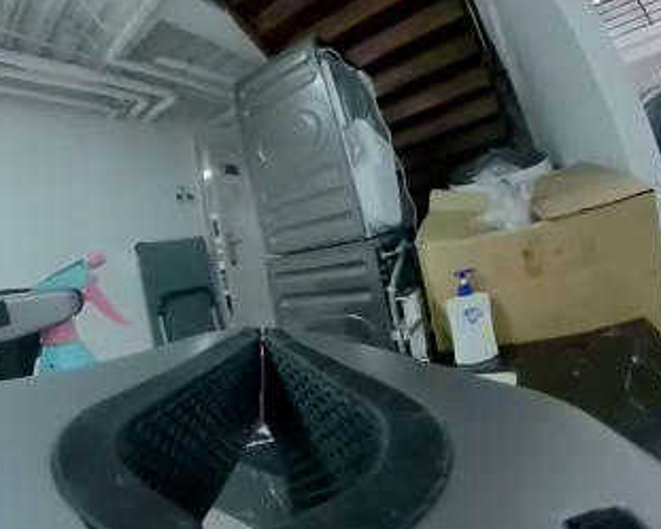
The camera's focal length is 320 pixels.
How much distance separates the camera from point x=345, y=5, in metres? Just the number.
1.513
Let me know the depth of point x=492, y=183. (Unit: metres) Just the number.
0.806
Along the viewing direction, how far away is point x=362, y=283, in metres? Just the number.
1.190
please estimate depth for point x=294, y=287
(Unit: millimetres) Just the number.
1338
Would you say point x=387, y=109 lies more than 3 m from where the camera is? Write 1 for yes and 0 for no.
0
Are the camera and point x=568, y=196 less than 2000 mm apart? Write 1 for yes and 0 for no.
1
